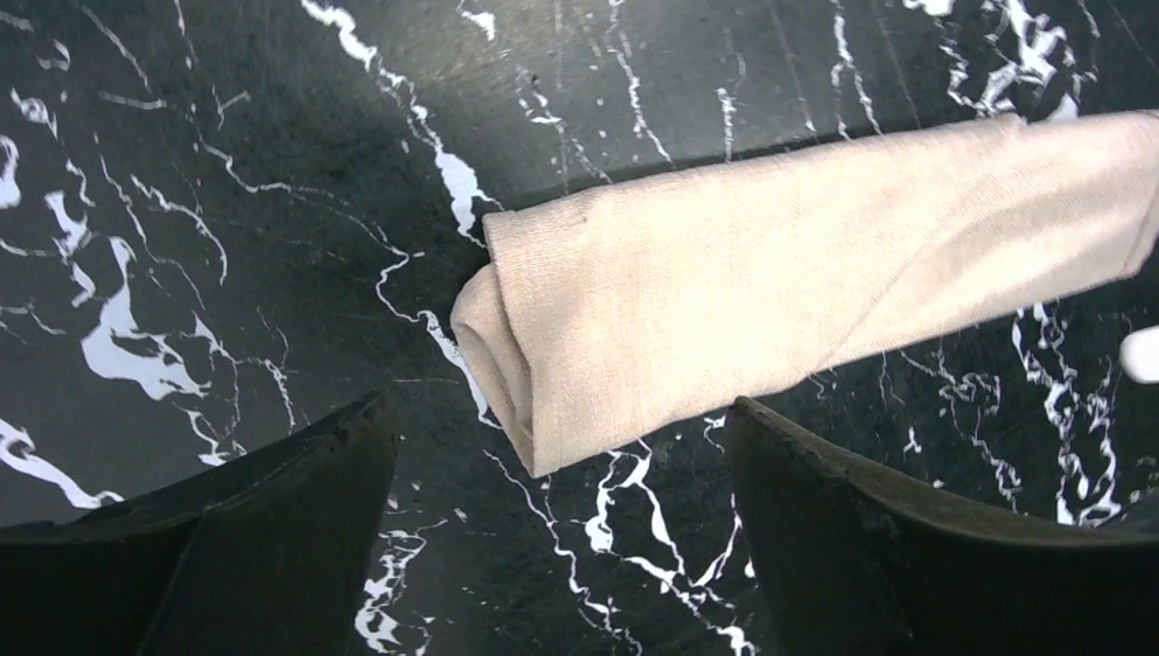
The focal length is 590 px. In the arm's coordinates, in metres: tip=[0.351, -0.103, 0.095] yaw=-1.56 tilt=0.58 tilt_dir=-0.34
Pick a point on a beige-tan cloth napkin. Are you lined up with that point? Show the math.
Beige-tan cloth napkin: at (682, 287)
Where the gripper would land: (528, 339)
Offset right in the picture ≈ 0.056 m
Offset up in the picture ≈ 0.012 m
Picture right, in the arm's axes = (cos(yaw), sin(yaw)) = (cos(-1.56), sin(-1.56)) = (0.011, -1.000)
Picture up, in the arm's axes = (-sin(yaw), cos(yaw)) = (1.000, 0.011)
Move = offset right × picture right + offset up × picture up = 0.056 × (0.011, -1.000) + 0.012 × (1.000, 0.011) = (0.013, -0.056) m
New position = tip + move = (0.351, -0.103) + (0.013, -0.056) = (0.364, -0.159) m
Distance to move = √(0.013² + (-0.056)²) = 0.057 m
Lined up (within 0.02 m)? 0.057 ≥ 0.02, so no
